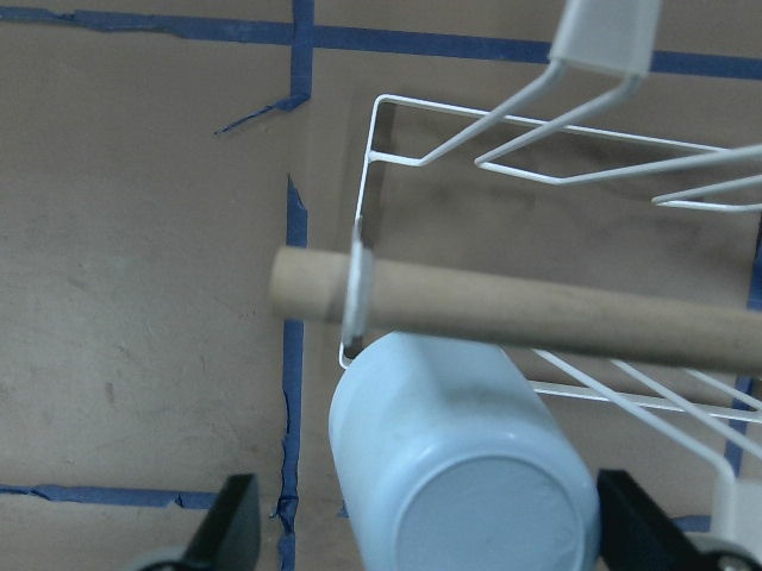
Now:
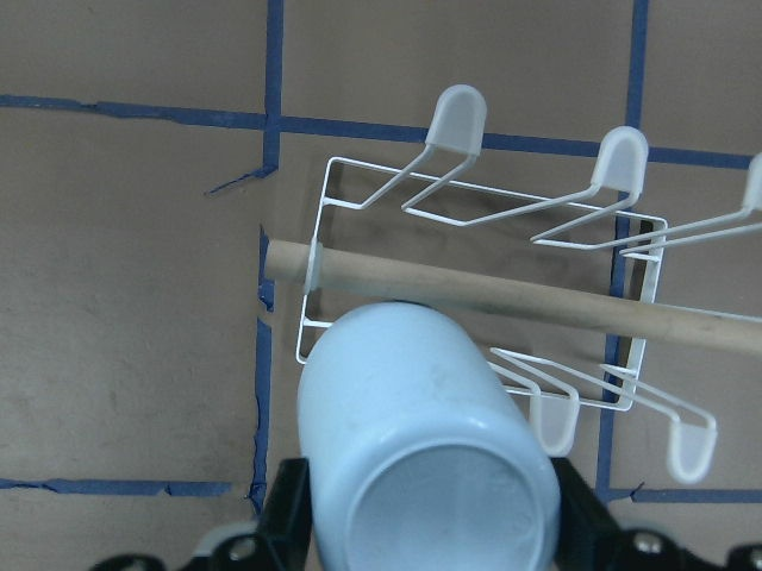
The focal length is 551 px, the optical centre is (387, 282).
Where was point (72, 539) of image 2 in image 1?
[69, 553]
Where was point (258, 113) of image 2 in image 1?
[284, 22]
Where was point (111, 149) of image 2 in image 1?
[94, 74]
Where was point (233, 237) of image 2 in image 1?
[253, 191]
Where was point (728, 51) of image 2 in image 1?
out of view
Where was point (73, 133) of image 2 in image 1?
[45, 53]
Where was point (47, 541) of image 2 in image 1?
[40, 555]
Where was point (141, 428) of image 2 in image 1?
[144, 428]
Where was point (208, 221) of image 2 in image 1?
[221, 170]
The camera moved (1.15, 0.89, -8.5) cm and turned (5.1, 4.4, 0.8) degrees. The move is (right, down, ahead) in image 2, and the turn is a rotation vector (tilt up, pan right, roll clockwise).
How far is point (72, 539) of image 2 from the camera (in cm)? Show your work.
Same point in image 1: (69, 553)
Lens distortion: small
Without the rotation = (69, 553) rotated by (-5.1, -4.4, -0.8) degrees = (-4, 638)
Shift in y = 638 − 539 = 99 px
Pixels from centre = 638 − 282 = 356 px
Depth = (focal length × move down − pixels from centre × move ahead) / shift = (551 × 0.89 − 356 × (-8.5)) / 99 = (490.39 − (-3026)) / 99 = 3516.39 / 99 = 35.5 cm
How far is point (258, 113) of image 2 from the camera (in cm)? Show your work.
Same point in image 1: (284, 22)
Lens distortion: small
Without the rotation = (284, 22) rotated by (-5.1, -4.4, -0.8) degrees = (241, 78)
Shift in y = 78 − 113 = -35 px
Pixels from centre = 78 − 282 = -204 px
Depth = (focal length × move down − pixels from centre × move ahead) / shift = (551 × 0.89 − (-204) × (-8.5)) / (-35) = (490.39 − 1734) / (-35) = -1243.61 / (-35) = 35.5 cm
